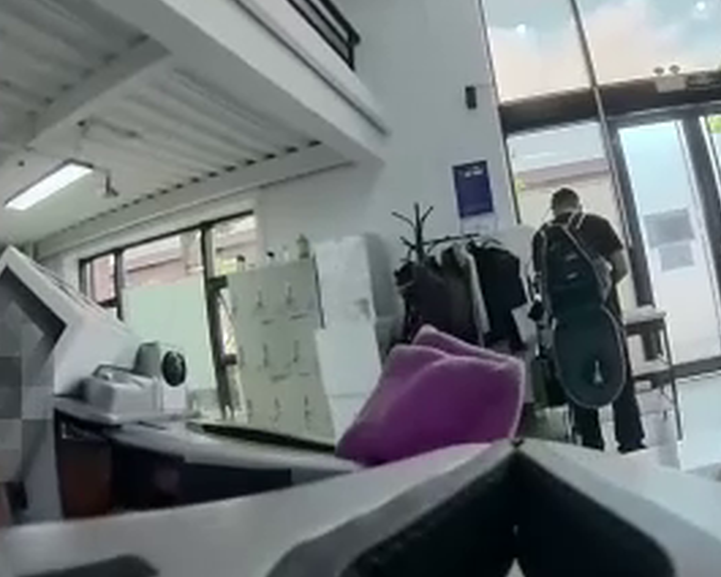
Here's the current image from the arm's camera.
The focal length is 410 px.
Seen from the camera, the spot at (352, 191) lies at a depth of 3.68 meters.
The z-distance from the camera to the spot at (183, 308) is 4.78 meters.
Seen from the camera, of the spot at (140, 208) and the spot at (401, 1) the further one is the spot at (140, 208).
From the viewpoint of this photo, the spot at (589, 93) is 2.99 meters away.
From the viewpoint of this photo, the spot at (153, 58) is 1.89 meters away.
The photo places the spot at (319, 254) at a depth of 3.34 meters.
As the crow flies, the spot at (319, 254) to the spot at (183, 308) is 2.24 meters.
